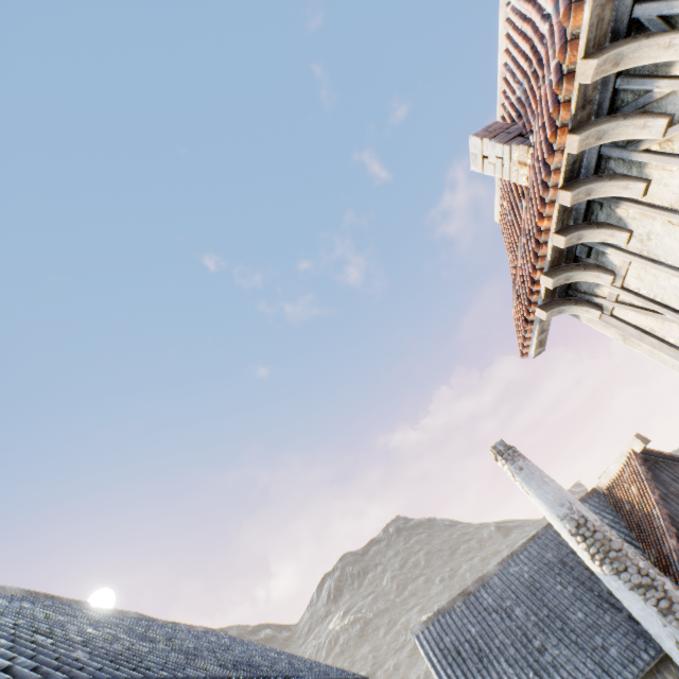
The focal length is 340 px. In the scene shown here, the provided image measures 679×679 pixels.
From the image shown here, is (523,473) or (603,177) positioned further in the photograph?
(523,473)

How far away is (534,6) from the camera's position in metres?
3.87

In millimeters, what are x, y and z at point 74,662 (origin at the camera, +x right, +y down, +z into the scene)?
(-1864, 2275, 2391)

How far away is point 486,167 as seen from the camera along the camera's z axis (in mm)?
5258

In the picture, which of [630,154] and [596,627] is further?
[596,627]

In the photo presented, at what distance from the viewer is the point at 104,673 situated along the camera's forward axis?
2.44m

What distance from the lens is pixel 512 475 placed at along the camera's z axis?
9.84 m

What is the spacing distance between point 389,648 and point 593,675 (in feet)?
214

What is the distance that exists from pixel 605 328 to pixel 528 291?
3.43 ft

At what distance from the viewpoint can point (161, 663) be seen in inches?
125

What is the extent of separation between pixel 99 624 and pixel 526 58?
9714mm

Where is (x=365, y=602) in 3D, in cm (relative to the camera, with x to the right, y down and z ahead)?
(606, 6120, 7912)

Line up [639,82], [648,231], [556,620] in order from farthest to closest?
[556,620] → [648,231] → [639,82]

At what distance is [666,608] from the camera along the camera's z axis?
704 centimetres

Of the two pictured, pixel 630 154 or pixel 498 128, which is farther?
pixel 498 128

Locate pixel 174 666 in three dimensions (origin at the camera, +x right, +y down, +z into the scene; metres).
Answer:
(-1.60, 3.17, 3.29)

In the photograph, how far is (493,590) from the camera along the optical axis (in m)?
10.2

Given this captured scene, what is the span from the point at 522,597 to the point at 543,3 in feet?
41.9

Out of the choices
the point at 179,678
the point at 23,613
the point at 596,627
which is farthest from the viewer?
the point at 596,627

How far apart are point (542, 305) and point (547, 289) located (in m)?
0.23

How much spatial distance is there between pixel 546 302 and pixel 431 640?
10536mm

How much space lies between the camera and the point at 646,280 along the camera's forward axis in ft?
11.4

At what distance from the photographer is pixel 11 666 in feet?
6.44
